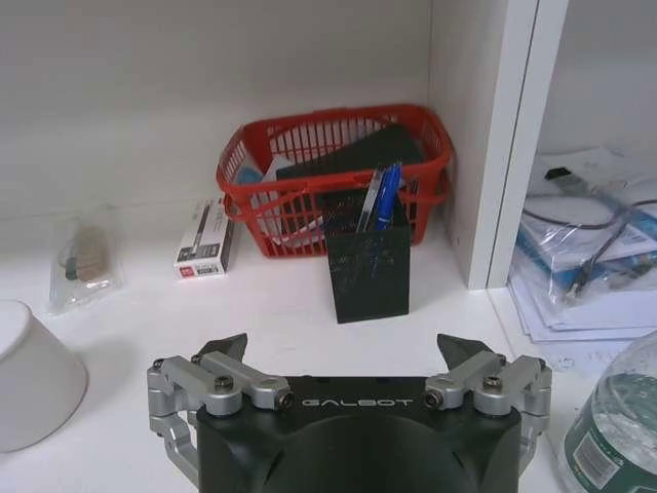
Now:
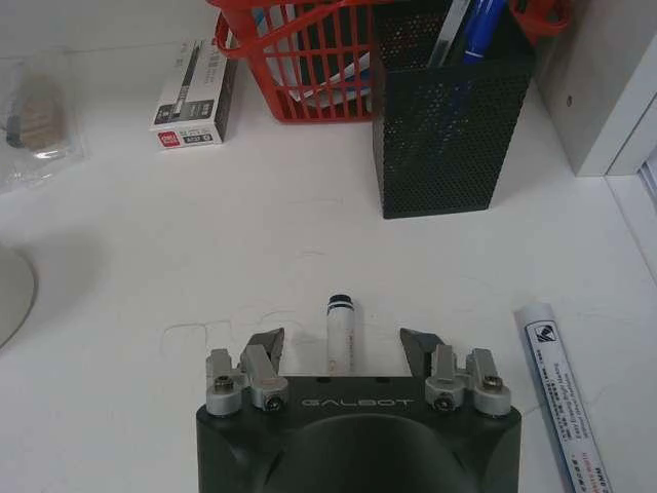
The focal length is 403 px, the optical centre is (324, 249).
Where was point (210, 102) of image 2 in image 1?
[217, 245]
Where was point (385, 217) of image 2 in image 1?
[338, 322]
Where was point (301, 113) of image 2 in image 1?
[281, 251]
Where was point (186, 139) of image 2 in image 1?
[199, 271]
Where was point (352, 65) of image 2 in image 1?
[314, 221]
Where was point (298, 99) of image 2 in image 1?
[279, 242]
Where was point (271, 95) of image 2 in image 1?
[261, 241]
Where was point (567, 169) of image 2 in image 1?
[462, 285]
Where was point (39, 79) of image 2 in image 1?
[90, 229]
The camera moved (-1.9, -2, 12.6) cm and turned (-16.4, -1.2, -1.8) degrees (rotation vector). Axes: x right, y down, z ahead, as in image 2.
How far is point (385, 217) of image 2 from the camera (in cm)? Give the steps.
Match in image 1: (338, 322)
Lens distortion: small
With the camera's turn undone = (338, 322) rotated by (16.4, 1.2, 1.8) degrees = (346, 206)
Parallax in x = 346 − 385 = -39 px
Pixels from centre = 346 − 324 = 22 px
Depth = (focal length × move right − pixels from centre × move ahead) / parallax = (403 × (-1.9) − 22 × 12.6) / (-39) = (-765.7 − 277.2) / (-39) = -1042.9 / (-39) = 26.7 cm
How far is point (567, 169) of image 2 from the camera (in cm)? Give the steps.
Match in image 1: (462, 285)
Lens distortion: small
With the camera's turn undone = (462, 285) rotated by (16.4, 1.2, 1.8) degrees = (474, 173)
Parallax in x = 474 − 567 = -93 px
Pixels from centre = 474 − 324 = 150 px
Depth = (focal length × move right − pixels from centre × move ahead) / parallax = (403 × (-1.9) − 150 × 12.6) / (-93) = (-765.7 − 1890) / (-93) = -2655.7 / (-93) = 28.6 cm
